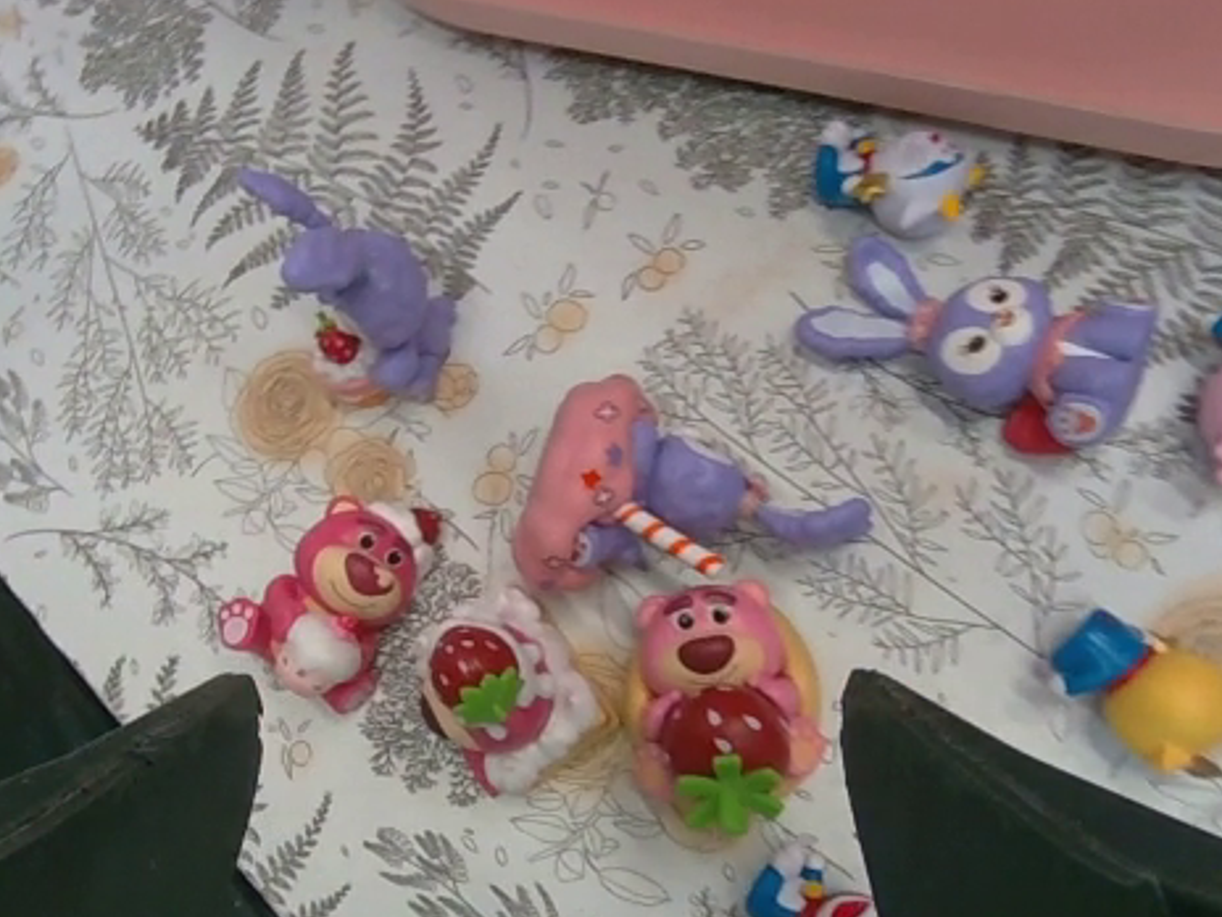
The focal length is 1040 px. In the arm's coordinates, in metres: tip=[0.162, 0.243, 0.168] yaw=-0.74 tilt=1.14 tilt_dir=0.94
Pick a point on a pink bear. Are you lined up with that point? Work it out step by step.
Pink bear: pixel (362, 559)
Going straight down, the gripper lands at: (659, 752)
Error right in the image ≈ -0.086 m
Error up in the image ≈ 0.056 m
Image right, in the arm's axes = (cos(yaw), sin(yaw)) = (cos(-0.74), sin(-0.74)) = (0.738, -0.674)
Image up, in the arm's axes = (-sin(yaw), cos(yaw)) = (0.674, 0.738)
Move = error right · image right + error up · image up = -0.086 · (0.738, -0.674) + 0.056 · (0.674, 0.738) = (-0.026, 0.099) m
Target = tip + move = (0.162, 0.243) + (-0.026, 0.099) = (0.136, 0.342) m
Length of the move = √((-0.026)² + 0.099²) = 0.102 m
Lined up (within 0.02 m)? 0.102 ≥ 0.02, so no
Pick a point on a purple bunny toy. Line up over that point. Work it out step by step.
Purple bunny toy: pixel (1065, 375)
Going straight down, the gripper lands at: (659, 752)
Error right in the image ≈ 0.105 m
Error up in the image ≈ 0.094 m
Image right, in the arm's axes = (cos(yaw), sin(yaw)) = (cos(-0.74), sin(-0.74)) = (0.738, -0.674)
Image up, in the arm's axes = (-sin(yaw), cos(yaw)) = (0.674, 0.738)
Move = error right · image right + error up · image up = 0.105 · (0.738, -0.674) + 0.094 · (0.674, 0.738) = (0.141, -0.001) m
Target = tip + move = (0.162, 0.243) + (0.141, -0.001) = (0.303, 0.242) m
Length of the move = √(0.141² + (-0.001)²) = 0.141 m
Already lined up (within 0.02 m)? 0.141 ≥ 0.02, so no
